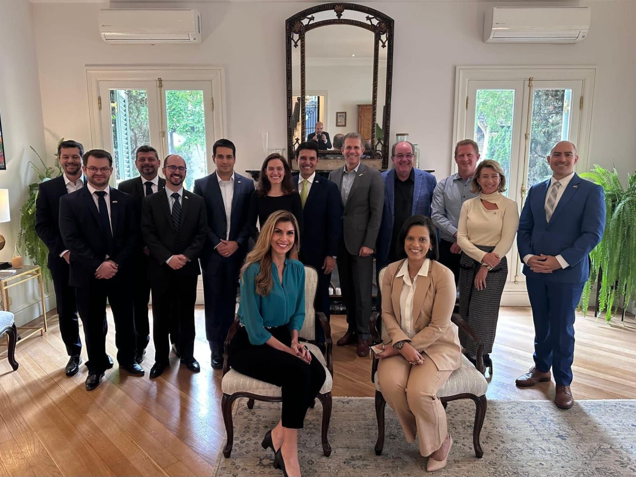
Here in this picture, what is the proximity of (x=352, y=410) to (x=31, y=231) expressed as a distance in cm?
347

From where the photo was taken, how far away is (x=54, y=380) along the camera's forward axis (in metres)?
3.04

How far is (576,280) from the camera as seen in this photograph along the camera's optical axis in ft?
8.68

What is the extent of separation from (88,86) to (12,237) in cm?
174

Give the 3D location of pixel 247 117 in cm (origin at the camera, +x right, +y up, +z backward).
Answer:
(-76, 130, -455)

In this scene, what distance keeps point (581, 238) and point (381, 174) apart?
4.84ft

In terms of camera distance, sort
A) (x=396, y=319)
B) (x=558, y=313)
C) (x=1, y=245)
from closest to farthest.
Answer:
(x=396, y=319)
(x=558, y=313)
(x=1, y=245)

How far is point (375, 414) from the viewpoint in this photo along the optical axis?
2607 mm

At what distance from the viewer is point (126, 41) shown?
4309 mm

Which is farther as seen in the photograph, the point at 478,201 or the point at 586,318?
the point at 586,318

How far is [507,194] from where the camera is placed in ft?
15.4

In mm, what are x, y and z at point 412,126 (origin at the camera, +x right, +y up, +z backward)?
(1019, 1212, -4551)

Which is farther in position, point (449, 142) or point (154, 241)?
point (449, 142)

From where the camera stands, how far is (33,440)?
7.74 feet

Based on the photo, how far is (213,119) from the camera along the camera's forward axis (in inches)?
179

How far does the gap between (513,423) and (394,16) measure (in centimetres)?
392

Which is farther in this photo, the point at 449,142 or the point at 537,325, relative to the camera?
the point at 449,142

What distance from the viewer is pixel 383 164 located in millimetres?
4520

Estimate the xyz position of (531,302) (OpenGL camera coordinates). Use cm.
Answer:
(148, -44, -292)

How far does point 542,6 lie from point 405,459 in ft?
14.7

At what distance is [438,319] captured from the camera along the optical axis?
7.18 ft

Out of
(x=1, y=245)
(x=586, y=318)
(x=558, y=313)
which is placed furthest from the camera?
(x=586, y=318)

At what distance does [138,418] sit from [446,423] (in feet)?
5.89
